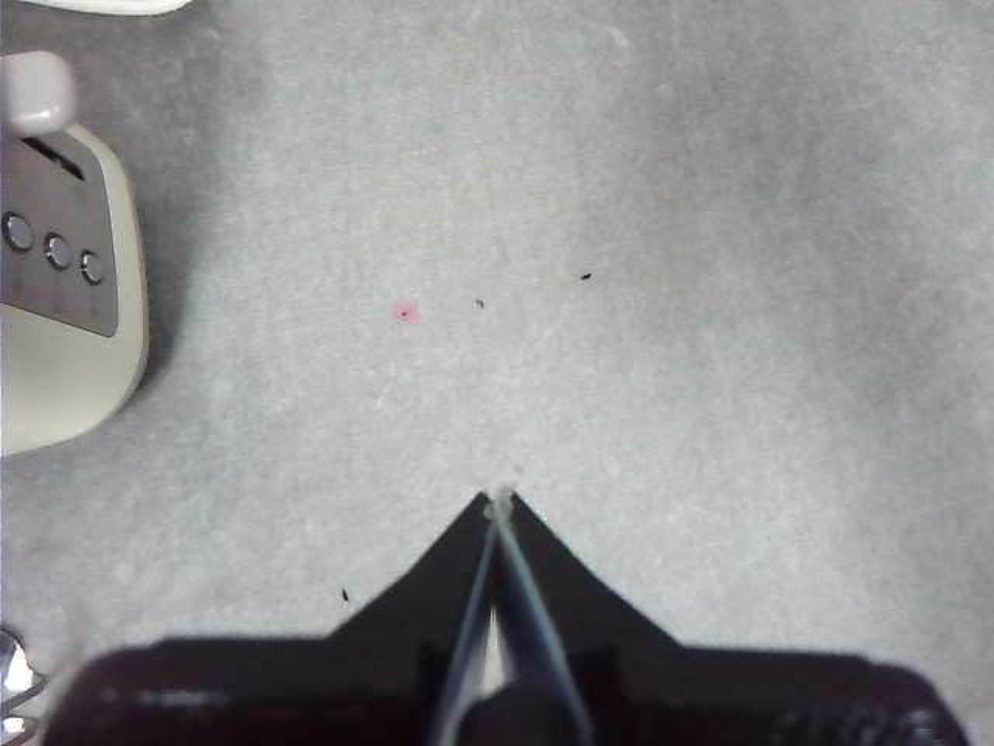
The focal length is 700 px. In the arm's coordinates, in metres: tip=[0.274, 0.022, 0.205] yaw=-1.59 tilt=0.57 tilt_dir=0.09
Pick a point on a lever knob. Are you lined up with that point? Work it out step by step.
Lever knob: at (39, 92)
Spot straight below the gripper: (531, 508)
Offset right in the picture ~ -0.158 m
Offset up in the picture ~ 0.129 m
Picture right, in the arm's axes = (cos(yaw), sin(yaw)) = (cos(-1.59), sin(-1.59)) = (-0.019, -1.000)
Picture up, in the arm's axes = (-sin(yaw), cos(yaw)) = (1.000, -0.019)
Move = offset right * picture right + offset up * picture up = -0.158 * (-0.019, -1.000) + 0.129 * (1.000, -0.019) = (0.132, 0.156) m
Goal = tip + move = (0.274, 0.022) + (0.132, 0.156) = (0.406, 0.178) m
Distance to move = sqrt(0.132**2 + 0.156**2) = 0.204 m
Lined up (within 0.02 m)? 0.204 >= 0.02, so no
